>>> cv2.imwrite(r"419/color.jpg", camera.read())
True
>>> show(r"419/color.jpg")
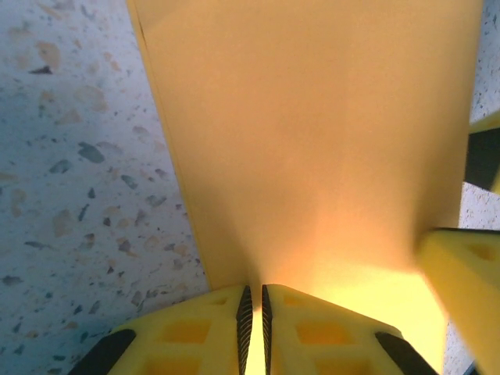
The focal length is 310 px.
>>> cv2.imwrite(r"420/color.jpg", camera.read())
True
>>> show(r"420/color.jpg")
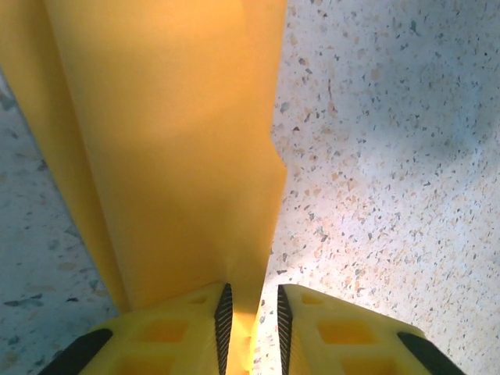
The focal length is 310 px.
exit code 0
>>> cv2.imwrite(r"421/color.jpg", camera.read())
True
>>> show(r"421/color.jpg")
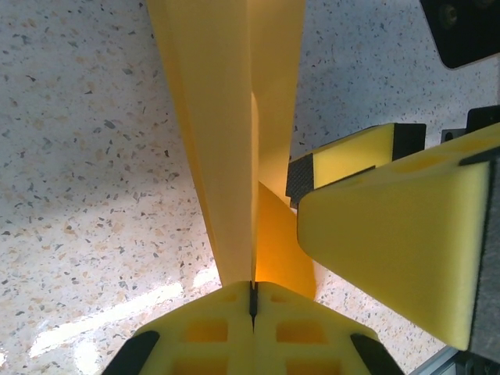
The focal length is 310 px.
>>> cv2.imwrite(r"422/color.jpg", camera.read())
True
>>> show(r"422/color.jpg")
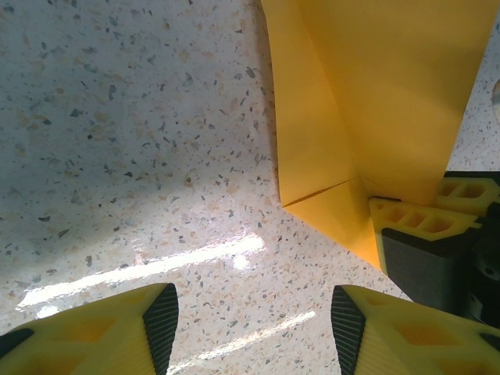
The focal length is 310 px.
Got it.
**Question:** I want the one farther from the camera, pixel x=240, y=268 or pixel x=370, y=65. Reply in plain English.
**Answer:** For pixel x=240, y=268 versus pixel x=370, y=65, the deeper object is pixel x=240, y=268.

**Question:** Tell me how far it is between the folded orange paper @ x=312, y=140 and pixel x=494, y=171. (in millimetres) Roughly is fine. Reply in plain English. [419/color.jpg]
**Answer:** The Euclidean distance from the folded orange paper @ x=312, y=140 to pixel x=494, y=171 measures 76 millimetres.

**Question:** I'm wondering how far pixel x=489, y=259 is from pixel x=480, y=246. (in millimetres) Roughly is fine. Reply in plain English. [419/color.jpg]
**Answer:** The segment joining pixel x=480, y=246 and pixel x=489, y=259 has a length of 5 millimetres.

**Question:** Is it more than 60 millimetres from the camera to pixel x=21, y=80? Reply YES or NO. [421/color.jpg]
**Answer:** YES.

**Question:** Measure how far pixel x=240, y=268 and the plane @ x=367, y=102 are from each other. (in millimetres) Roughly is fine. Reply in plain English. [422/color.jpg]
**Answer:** The vector from pixel x=240, y=268 to the plane @ x=367, y=102 has a length of 97 millimetres.

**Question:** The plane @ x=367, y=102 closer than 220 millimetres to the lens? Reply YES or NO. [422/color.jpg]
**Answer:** YES.

